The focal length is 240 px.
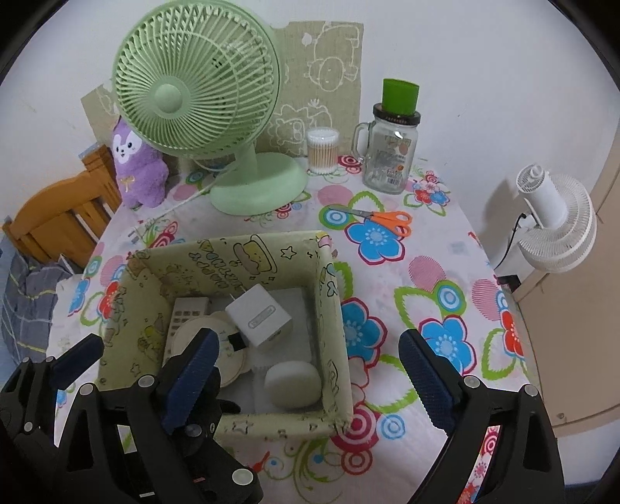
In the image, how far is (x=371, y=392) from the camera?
0.203 meters

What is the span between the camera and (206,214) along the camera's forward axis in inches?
14.45

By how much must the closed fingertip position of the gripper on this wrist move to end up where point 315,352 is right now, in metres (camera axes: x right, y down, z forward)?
(0.005, 0.038, 0.066)

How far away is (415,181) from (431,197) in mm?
52

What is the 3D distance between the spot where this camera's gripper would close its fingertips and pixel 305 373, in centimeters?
6.5

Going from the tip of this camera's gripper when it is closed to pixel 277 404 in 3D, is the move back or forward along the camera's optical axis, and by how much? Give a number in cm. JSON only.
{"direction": "forward", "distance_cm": 5.0}

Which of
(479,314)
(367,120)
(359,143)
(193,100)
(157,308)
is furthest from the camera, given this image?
(367,120)

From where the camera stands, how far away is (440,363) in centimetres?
7.9

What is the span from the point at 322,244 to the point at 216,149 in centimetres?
18.8

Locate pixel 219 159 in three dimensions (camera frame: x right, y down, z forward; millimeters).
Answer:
(-187, -224, 444)

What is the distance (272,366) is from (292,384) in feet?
0.089

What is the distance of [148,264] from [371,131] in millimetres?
343

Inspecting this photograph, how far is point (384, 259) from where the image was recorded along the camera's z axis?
29.5cm

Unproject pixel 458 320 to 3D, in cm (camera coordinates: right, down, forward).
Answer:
(17.9, 6.5, 23.9)

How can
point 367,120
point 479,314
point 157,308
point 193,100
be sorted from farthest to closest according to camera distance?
point 367,120, point 479,314, point 157,308, point 193,100

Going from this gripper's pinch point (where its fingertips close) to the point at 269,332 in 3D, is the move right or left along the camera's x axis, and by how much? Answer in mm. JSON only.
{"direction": "left", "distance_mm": 32}

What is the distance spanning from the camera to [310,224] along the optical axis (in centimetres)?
33.7

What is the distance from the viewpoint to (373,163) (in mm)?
339

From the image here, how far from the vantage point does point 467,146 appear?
1.393ft

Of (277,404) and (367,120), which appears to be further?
(367,120)

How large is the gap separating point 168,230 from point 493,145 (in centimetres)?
74.9

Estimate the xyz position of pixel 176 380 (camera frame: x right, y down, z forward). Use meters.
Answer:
(-0.047, 0.041, 0.069)

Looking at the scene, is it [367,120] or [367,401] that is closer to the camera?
[367,401]

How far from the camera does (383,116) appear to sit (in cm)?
27.3

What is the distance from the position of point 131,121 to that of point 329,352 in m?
0.343

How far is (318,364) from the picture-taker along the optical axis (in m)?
0.187

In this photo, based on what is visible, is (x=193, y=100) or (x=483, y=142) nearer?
(x=193, y=100)
